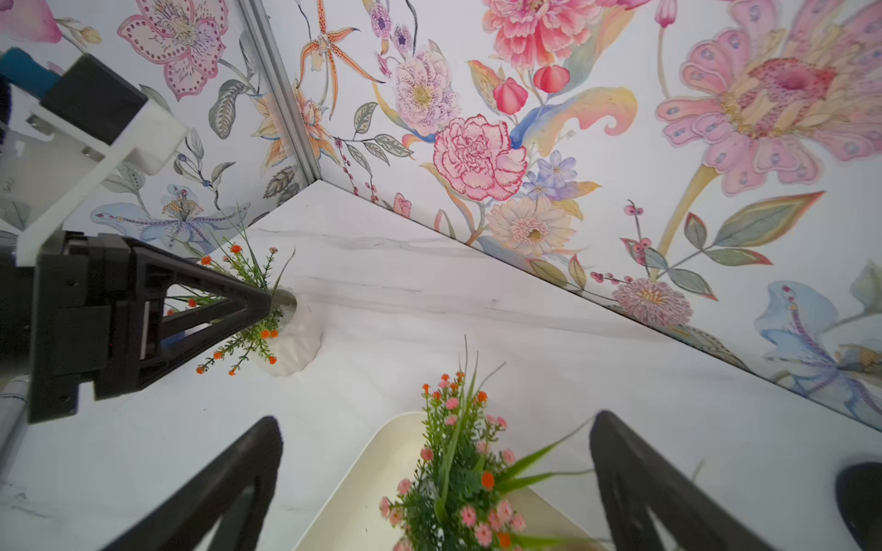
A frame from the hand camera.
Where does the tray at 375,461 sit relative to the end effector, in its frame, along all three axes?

Left: 5.9 cm, down: 22.6 cm and forward: 13.8 cm.

